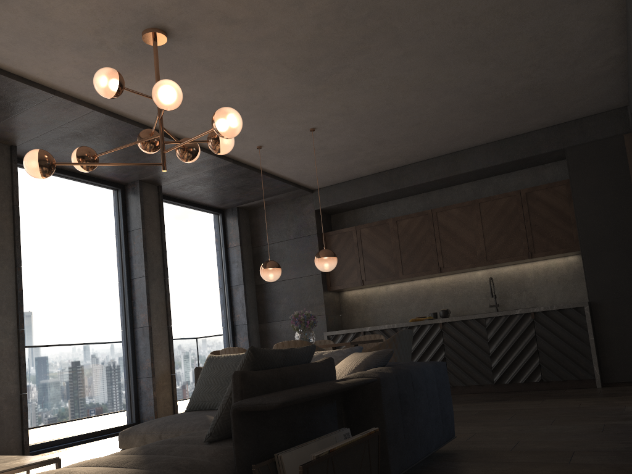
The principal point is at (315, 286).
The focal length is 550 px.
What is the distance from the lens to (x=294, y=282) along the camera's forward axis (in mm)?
8135

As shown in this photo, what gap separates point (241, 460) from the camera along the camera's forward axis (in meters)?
2.07

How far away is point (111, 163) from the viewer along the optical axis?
12.0 ft

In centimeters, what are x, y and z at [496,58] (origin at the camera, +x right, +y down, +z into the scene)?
(156, -197, 470)

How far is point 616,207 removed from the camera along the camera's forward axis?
6.03 metres

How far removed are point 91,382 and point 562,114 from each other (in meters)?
6.05

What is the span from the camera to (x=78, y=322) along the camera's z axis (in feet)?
19.7

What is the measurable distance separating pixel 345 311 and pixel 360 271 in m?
0.78

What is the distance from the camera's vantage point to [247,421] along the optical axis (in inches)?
83.3

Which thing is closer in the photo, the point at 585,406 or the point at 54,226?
the point at 585,406

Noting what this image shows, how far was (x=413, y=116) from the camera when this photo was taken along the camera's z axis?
574 centimetres

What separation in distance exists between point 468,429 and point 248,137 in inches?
146

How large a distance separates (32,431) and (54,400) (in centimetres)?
37

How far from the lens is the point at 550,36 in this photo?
4.43 metres

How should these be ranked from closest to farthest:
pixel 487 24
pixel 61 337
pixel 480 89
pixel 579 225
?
pixel 487 24 < pixel 480 89 < pixel 61 337 < pixel 579 225

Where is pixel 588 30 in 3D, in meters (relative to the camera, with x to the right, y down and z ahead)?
(2.20, -2.07, 4.39)

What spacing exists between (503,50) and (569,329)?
3.20 metres

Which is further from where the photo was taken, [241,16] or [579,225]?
[579,225]

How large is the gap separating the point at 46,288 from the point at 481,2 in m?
4.87

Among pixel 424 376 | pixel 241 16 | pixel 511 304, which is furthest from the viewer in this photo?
pixel 511 304

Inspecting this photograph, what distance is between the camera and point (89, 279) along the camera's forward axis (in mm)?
6219

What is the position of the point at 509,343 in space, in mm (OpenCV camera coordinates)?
(2301, 672, 6481)
